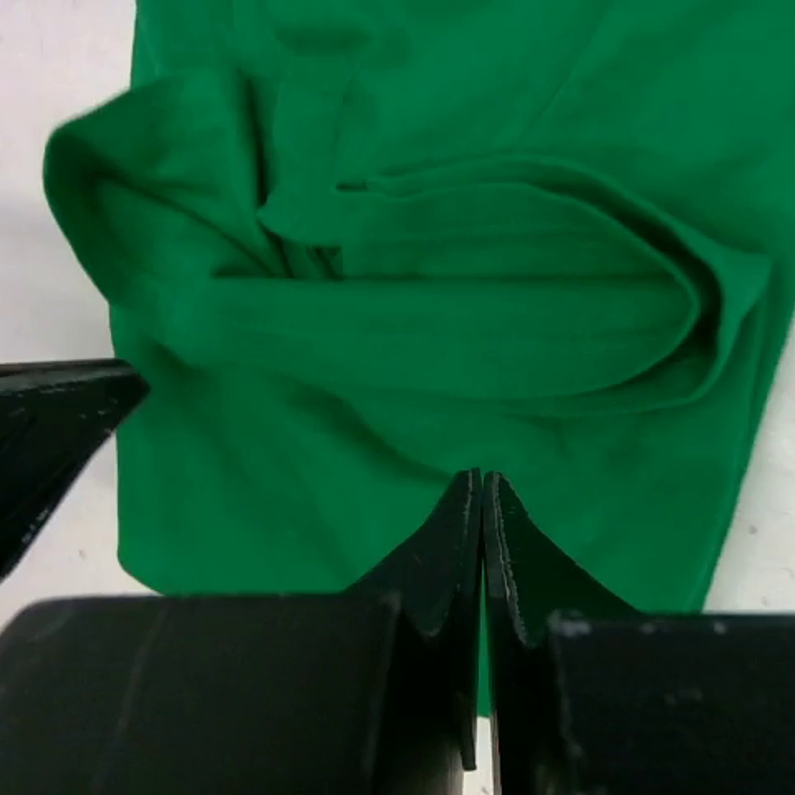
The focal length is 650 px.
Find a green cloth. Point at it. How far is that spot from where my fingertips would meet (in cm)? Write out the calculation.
Where the fingertips would meet: at (482, 486), depth ≈ 14.9 cm
Green cloth: at (403, 244), depth ≈ 21.0 cm
Forward = object depth − fingertip depth = 21.0 − 14.9 = 6.1 cm
Right of the fingertips ≈ -2.6 cm
Down from the fingertips ≈ -7.1 cm
Distance = √(forward² + right² + down²) = √(6.1² + (-2.6)² + (-7.1)²) = 9.7 cm
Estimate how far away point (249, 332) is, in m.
0.22
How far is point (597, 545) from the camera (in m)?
0.22
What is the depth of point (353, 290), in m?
0.21
